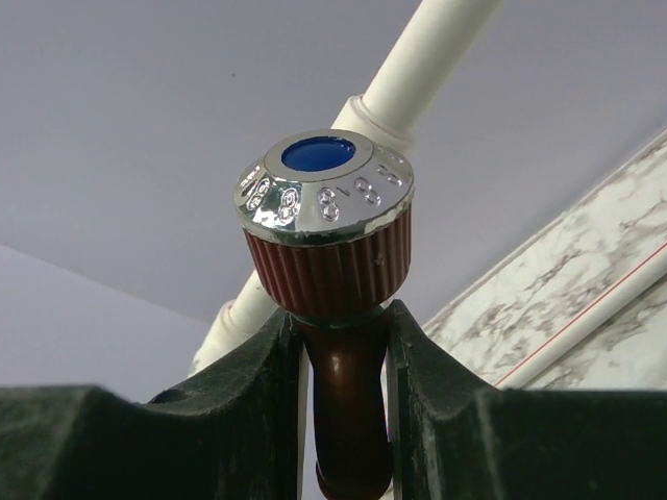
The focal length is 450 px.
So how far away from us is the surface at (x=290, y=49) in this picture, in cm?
The depth is 54.4 cm.

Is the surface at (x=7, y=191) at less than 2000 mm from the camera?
yes

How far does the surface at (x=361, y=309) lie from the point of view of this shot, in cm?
10.3 cm or so.

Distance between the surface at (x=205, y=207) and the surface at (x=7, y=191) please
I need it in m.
It's about 0.335 m.

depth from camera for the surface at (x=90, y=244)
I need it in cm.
It's about 84.0 cm away.

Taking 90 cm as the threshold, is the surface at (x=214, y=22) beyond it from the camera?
no

